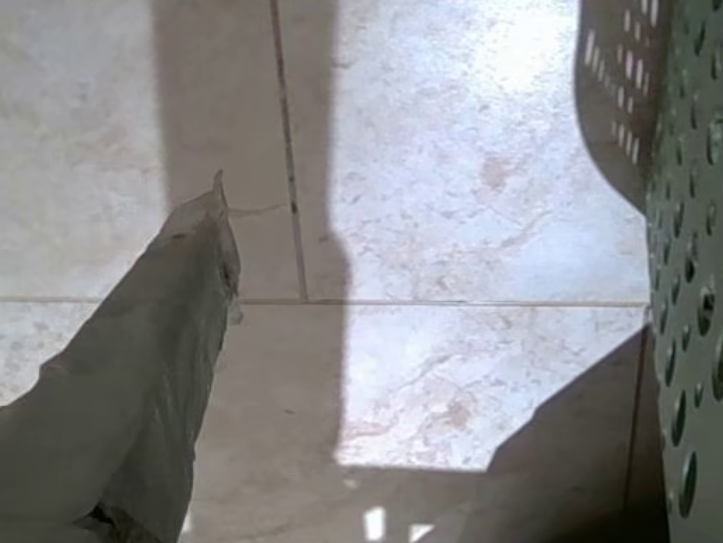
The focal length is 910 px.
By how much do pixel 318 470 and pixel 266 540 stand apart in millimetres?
84

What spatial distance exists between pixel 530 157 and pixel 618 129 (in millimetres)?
52

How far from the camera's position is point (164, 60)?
540 mm

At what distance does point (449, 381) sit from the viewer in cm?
60.3

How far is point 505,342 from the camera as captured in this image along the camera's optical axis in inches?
22.97

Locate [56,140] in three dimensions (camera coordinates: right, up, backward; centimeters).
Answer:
(-18.5, 7.9, -57.3)

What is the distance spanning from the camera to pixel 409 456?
0.637 m

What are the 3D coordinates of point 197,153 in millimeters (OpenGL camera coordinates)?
(-98, 71, -562)

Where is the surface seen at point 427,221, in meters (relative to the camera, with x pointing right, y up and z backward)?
(0.041, 0.030, -0.556)

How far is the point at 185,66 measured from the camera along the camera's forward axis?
1.772 feet

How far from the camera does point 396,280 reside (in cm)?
57.7

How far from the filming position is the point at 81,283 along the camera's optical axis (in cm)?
61.5

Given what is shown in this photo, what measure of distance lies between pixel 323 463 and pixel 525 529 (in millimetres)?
155

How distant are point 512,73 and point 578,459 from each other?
0.893 feet

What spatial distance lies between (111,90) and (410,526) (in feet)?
1.199

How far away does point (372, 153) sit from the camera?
54.4 centimetres

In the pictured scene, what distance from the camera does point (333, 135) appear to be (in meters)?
0.542

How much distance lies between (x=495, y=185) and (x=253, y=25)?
0.542 ft
